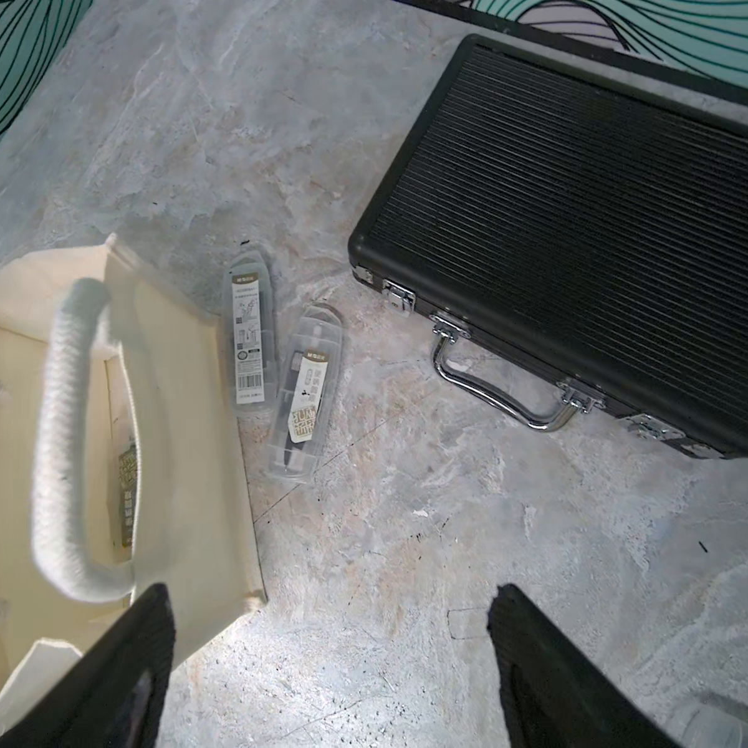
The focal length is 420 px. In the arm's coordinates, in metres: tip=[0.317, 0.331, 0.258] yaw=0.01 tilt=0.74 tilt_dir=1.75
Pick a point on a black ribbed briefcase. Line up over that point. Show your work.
Black ribbed briefcase: at (605, 232)
Where the gripper would land: (367, 525)
Error right in the image ≈ 0.177 m
Error up in the image ≈ 0.197 m
Image right, in the arm's axes = (cos(yaw), sin(yaw)) = (cos(0.01), sin(0.01)) = (1.000, 0.010)
Image up, in the arm's axes = (-sin(yaw), cos(yaw)) = (-0.010, 1.000)
Move = error right × image right + error up × image up = 0.177 × (1.000, 0.010) + 0.197 × (-0.010, 1.000) = (0.175, 0.199) m
Target = tip + move = (0.317, 0.331) + (0.175, 0.199) = (0.492, 0.530) m
Distance to move = √(0.175² + 0.199²) = 0.265 m
Already lined up (within 0.02 m)? 0.265 ≥ 0.02, so no
